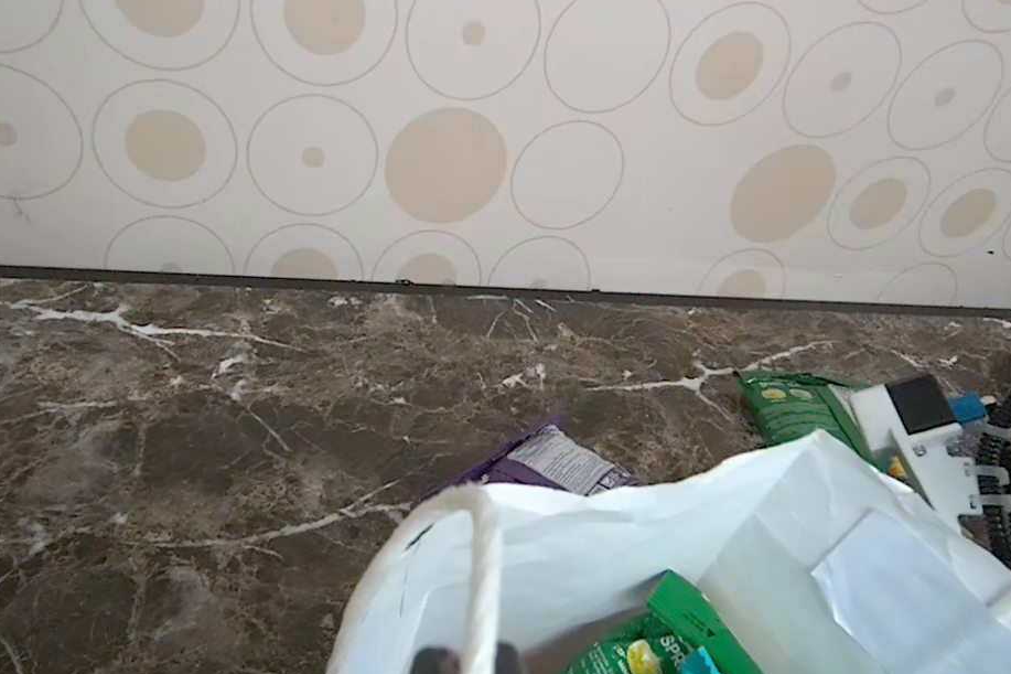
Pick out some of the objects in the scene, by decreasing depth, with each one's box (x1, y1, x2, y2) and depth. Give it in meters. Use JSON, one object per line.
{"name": "green snack packet", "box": [738, 372, 873, 461], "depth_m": 0.594}
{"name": "purple snack packet", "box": [451, 419, 639, 496], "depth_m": 0.504}

